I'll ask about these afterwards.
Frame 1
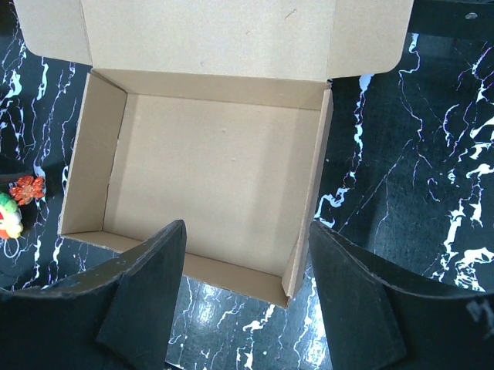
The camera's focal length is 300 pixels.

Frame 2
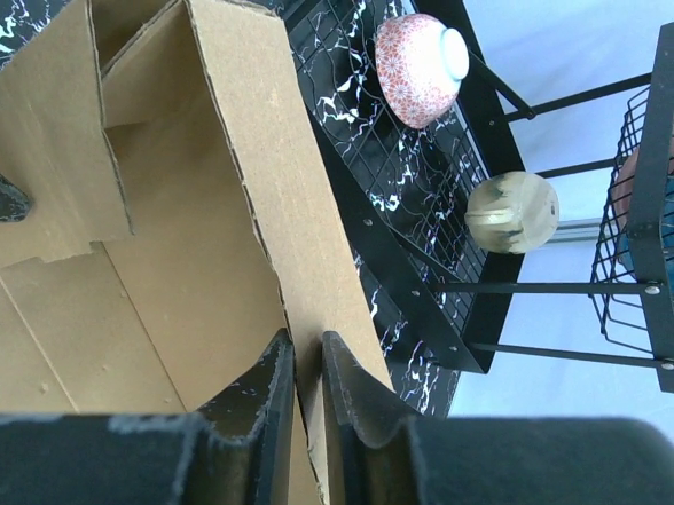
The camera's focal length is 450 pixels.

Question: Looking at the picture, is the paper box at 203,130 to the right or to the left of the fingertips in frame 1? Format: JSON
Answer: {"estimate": "left"}

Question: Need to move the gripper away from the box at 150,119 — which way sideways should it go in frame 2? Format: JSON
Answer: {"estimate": "right"}

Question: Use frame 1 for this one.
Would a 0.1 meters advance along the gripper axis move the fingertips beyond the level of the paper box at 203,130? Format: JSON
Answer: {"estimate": false}

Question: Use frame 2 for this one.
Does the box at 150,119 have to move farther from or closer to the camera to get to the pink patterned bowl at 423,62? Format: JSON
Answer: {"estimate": "farther"}

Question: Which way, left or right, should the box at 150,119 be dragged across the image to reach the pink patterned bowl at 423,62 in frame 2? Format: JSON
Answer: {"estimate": "right"}

